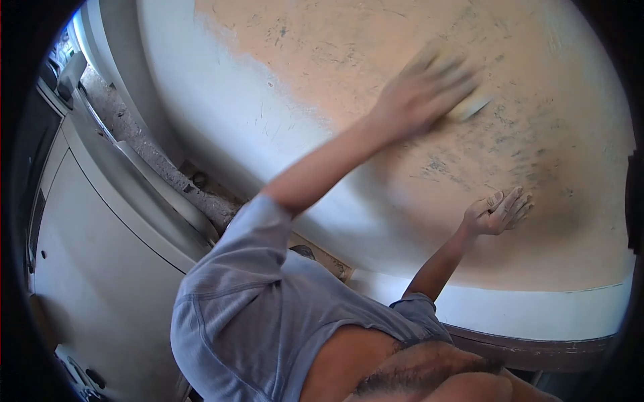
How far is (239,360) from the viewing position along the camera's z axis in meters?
0.12

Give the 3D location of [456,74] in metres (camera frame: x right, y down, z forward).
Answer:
(0.141, -0.140, 0.162)

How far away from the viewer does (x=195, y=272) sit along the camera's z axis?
6.39 inches

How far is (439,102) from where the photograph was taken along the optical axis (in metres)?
0.19

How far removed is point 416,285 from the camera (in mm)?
438

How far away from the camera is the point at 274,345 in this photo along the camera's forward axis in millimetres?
144

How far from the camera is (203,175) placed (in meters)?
1.57

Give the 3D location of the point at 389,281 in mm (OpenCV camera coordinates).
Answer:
(408, 541, 1271)

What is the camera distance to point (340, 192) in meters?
0.59

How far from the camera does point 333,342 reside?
0.542 feet

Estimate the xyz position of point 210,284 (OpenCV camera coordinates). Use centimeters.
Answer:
(-11.0, 7.7, 15.7)

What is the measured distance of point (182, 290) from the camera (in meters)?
0.14
